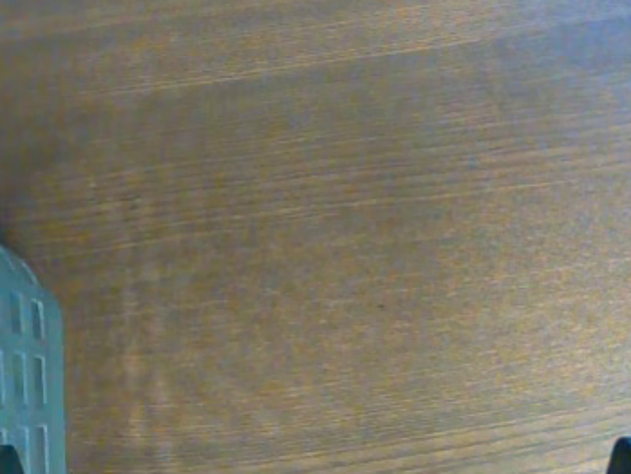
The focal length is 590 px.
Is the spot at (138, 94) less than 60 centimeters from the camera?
yes
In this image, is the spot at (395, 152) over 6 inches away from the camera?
yes
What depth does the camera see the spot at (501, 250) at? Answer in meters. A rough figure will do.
~0.36 meters
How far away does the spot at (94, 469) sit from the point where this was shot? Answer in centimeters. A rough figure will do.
~35 centimeters
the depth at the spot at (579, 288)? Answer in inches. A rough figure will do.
~14 inches
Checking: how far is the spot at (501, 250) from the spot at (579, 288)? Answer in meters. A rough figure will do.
~0.05 meters
